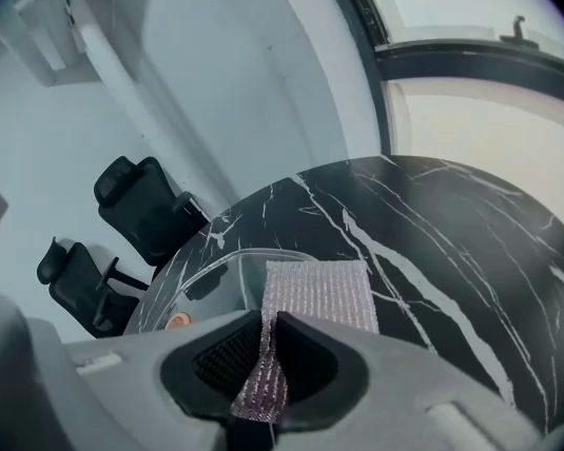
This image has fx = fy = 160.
From where the camera sits, does point (x=361, y=125) lie nearer than the silvery scrub cloth located at (x=315, y=292)?

No

Tell me if point (x=236, y=157) is beyond 50 cm from the camera.

Yes

For my depth test, please say which of point (x=397, y=330) and point (x=367, y=102) is the farther object.

point (x=367, y=102)

How far is point (x=397, y=330) to the silvery scrub cloth located at (x=315, y=292), in centimetres?

8.0

depth of point (x=207, y=221)
In centimetres, please.

80.3

When you look at this picture and think about how far things are from the camera, which would you say is nearer, point (x=353, y=93) or point (x=138, y=172)?

point (x=353, y=93)

How far is point (x=353, y=93) away from point (x=361, y=125), in centimetres?

8.1

Give me the direct distance from point (x=207, y=221) to point (x=236, y=157). In centimetres, please.

38.0

